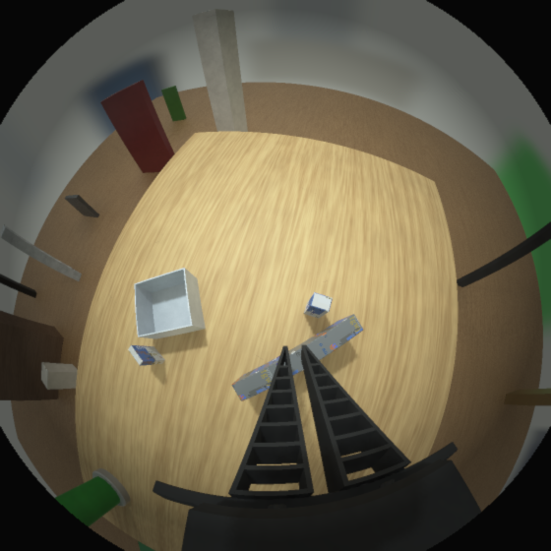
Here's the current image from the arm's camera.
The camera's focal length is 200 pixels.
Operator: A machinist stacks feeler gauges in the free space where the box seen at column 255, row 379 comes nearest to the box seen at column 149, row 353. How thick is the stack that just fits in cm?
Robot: 10.6 centimetres
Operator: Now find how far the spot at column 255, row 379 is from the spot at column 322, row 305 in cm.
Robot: 9.4 centimetres
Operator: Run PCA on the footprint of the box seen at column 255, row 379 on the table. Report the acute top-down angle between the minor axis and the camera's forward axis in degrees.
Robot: 29 degrees
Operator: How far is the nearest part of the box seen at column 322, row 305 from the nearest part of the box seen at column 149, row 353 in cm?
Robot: 19.2 centimetres
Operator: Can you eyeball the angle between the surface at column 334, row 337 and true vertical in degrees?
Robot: 90 degrees
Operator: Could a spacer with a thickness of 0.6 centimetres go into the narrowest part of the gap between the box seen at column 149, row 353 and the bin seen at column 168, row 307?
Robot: yes
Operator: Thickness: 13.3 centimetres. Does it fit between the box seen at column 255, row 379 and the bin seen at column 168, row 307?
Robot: no
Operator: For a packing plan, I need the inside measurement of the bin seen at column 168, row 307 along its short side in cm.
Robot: 6.6 centimetres
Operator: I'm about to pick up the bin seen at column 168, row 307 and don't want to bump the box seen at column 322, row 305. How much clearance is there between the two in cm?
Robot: 12.4 centimetres
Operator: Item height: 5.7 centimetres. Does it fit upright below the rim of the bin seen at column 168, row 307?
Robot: no
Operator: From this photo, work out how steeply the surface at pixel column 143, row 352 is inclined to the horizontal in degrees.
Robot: 89 degrees
